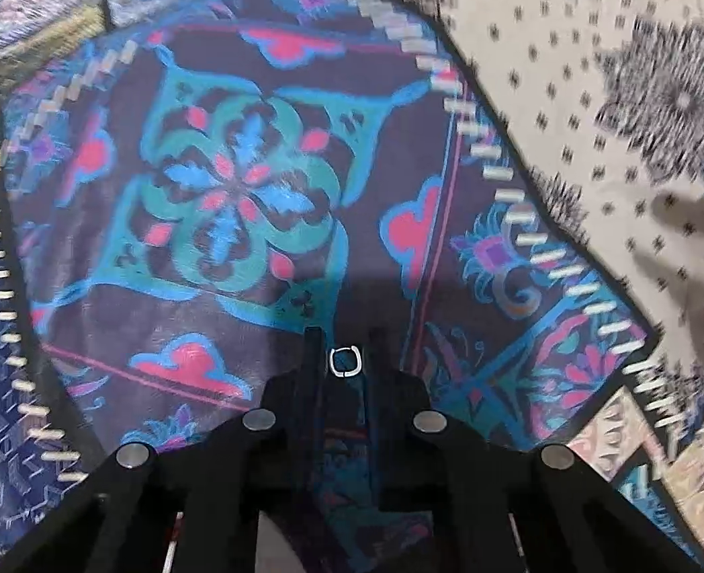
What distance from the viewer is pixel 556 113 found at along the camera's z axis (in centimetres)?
16.3

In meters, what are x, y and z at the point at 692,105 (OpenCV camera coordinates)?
(0.178, -0.086, 0.144)

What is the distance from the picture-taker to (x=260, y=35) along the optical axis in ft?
0.472

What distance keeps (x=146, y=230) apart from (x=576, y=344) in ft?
0.535

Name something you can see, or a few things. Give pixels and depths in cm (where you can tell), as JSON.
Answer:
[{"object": "small silver ring", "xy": [344, 361]}, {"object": "patchwork bedspread", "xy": [238, 181], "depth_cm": 13.5}]

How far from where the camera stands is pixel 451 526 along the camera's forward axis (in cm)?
5.9

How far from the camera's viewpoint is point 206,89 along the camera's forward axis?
0.448 ft

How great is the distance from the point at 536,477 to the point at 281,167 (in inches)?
4.70

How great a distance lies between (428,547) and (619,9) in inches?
11.01

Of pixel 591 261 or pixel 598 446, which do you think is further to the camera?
pixel 591 261

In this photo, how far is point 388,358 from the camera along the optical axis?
0.108 m

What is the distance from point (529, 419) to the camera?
0.135 meters

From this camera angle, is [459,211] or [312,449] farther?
[459,211]

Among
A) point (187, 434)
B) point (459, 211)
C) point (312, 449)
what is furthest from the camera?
point (459, 211)

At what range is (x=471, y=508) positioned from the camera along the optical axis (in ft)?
0.199

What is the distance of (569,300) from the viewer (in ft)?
0.478

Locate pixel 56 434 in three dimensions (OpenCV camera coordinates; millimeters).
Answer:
(-108, 59, 117)

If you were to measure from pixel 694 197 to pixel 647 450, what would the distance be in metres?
0.116
